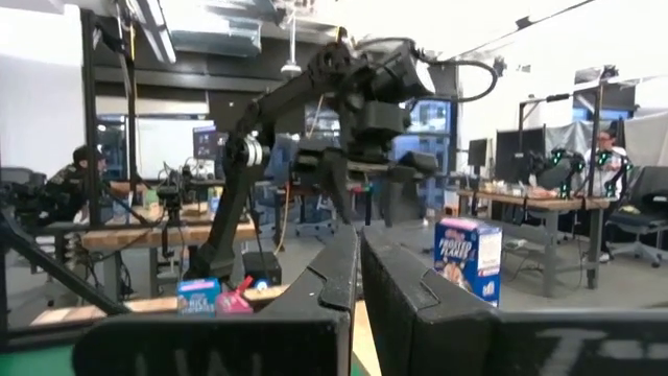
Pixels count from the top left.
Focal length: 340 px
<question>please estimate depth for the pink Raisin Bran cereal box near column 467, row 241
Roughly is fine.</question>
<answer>That's 0.41 meters.</answer>
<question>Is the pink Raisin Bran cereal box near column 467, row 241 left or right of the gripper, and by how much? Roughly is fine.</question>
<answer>0.15 meters to the right, more or less.</answer>
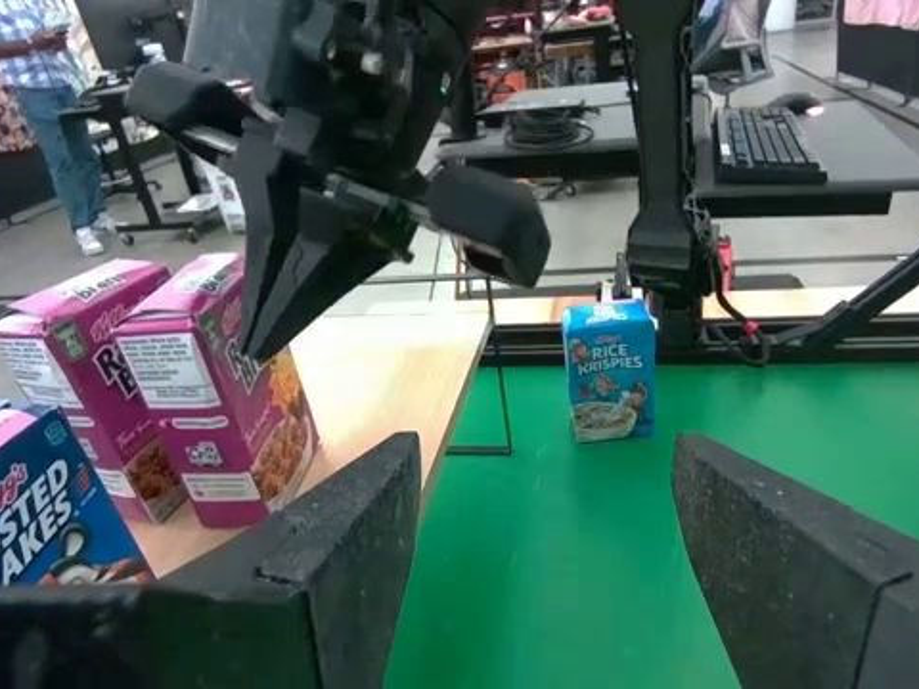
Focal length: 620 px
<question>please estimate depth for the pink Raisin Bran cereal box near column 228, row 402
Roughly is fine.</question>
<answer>That's 0.28 meters.</answer>
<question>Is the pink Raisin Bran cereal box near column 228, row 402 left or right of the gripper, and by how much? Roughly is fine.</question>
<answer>0.13 meters to the left, more or less.</answer>
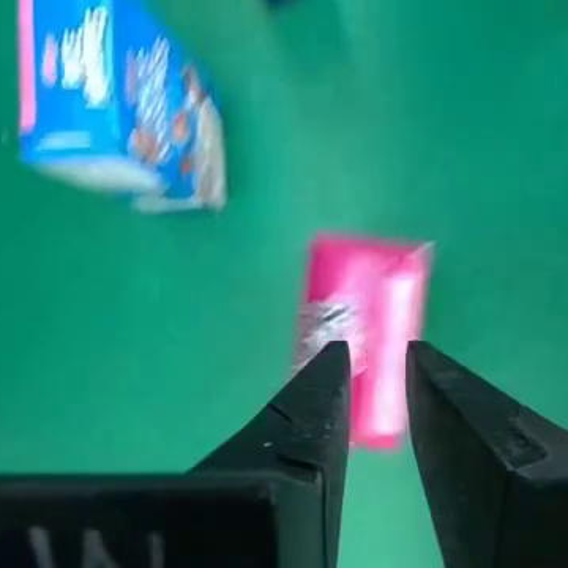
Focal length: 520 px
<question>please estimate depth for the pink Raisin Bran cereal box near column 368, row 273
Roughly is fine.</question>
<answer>That's 0.18 meters.</answer>
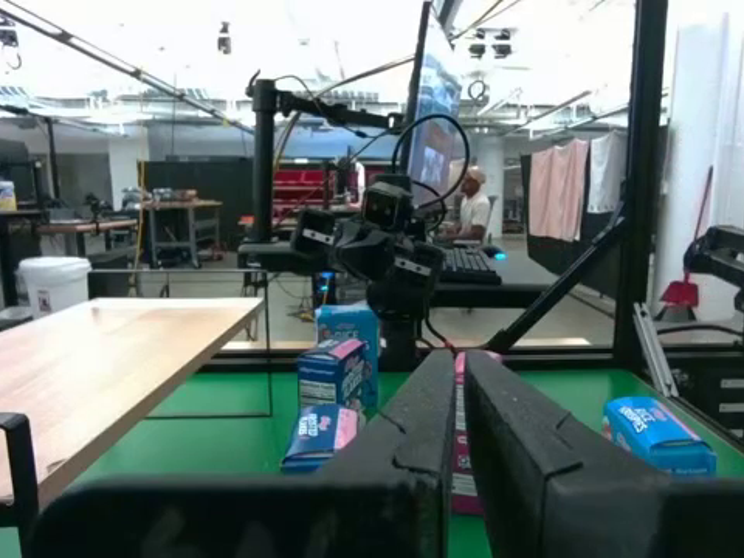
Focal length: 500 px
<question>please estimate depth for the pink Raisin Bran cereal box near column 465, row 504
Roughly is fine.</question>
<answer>That's 0.41 meters.</answer>
